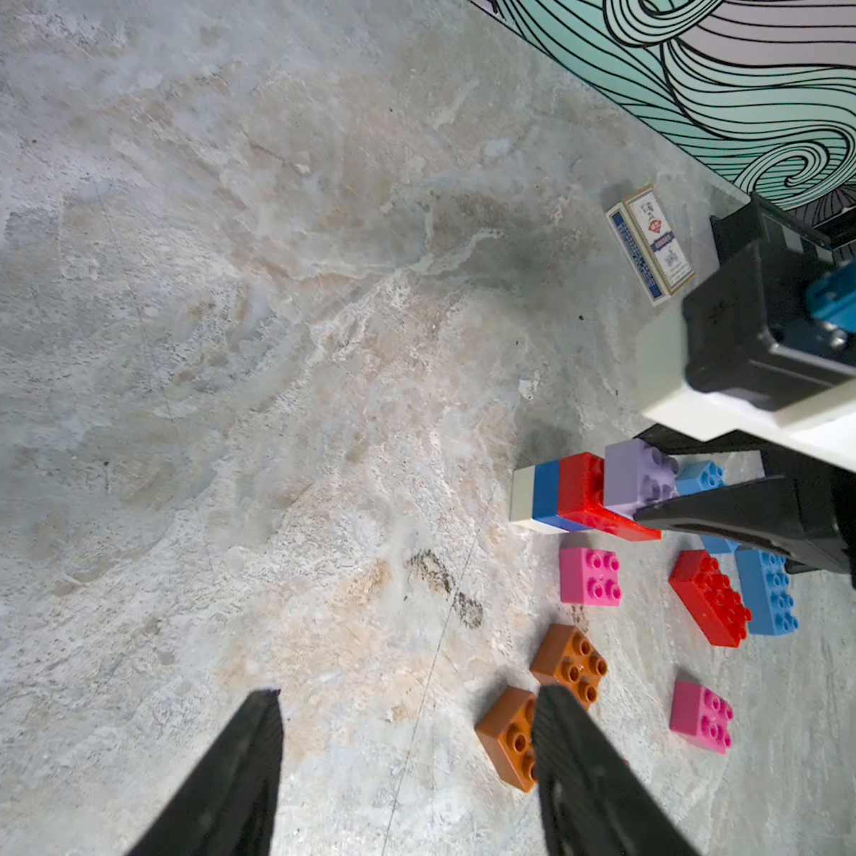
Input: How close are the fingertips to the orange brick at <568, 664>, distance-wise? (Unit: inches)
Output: 8.3 inches
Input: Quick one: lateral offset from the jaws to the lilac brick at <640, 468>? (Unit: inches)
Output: Right: 4.8 inches
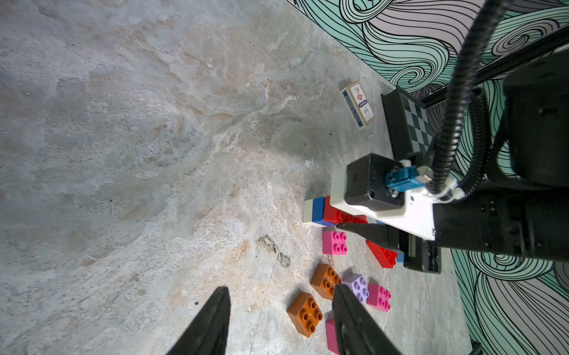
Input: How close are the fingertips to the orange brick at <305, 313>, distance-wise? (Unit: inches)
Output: 6.9 inches
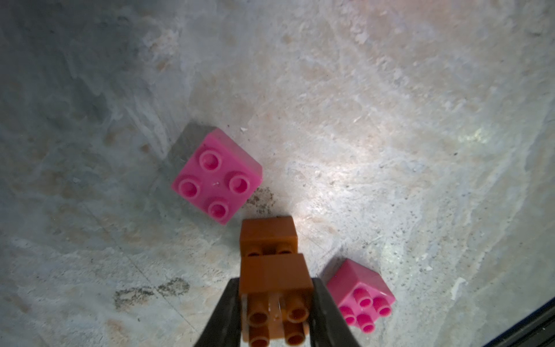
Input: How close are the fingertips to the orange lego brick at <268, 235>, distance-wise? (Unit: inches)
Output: 0.9 inches
